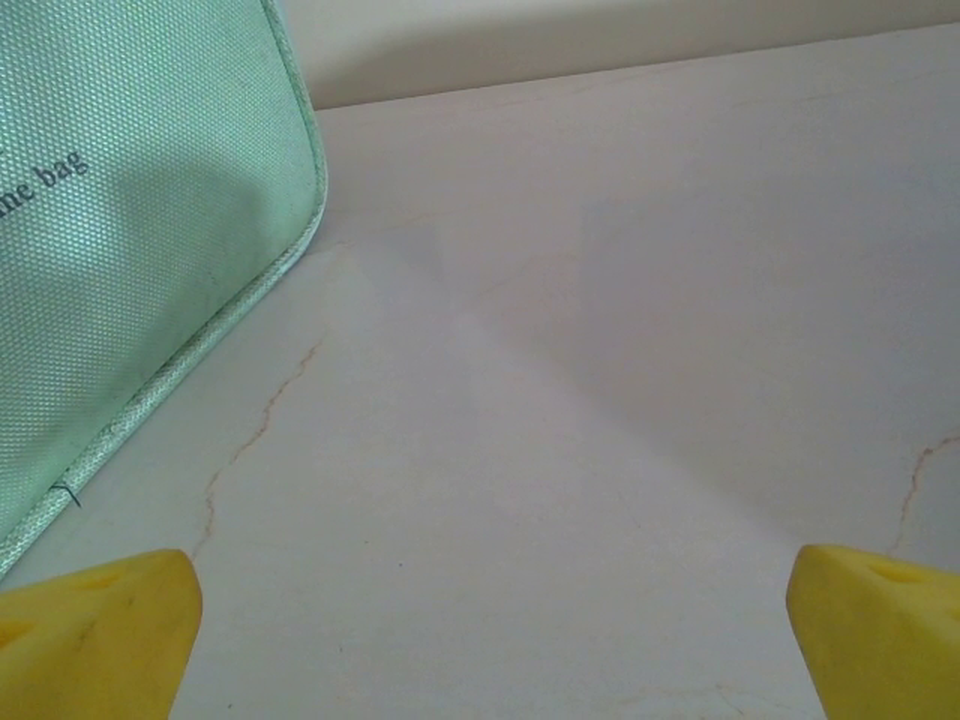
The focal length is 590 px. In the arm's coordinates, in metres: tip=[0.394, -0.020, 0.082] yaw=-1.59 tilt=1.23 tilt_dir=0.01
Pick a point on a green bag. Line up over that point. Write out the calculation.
Green bag: pixel (137, 225)
Going straight down, the gripper lands at: (519, 702)
Error right in the image ≈ -0.123 m
Error up in the image ≈ 0.135 m
Image right, in the arm's axes = (cos(yaw), sin(yaw)) = (cos(-1.59), sin(-1.59)) = (-0.019, -1.000)
Image up, in the arm's axes = (-sin(yaw), cos(yaw)) = (1.000, -0.019)
Move = error right × image right + error up × image up = -0.123 × (-0.019, -1.000) + 0.135 × (1.000, -0.019) = (0.137, 0.120) m
Goal = tip + move = (0.394, -0.020) + (0.137, 0.120) = (0.531, 0.100) m
Length of the move = √(0.137² + 0.120²) = 0.182 m
Already lined up (within 0.02 m)? 0.182 ≥ 0.02, so no
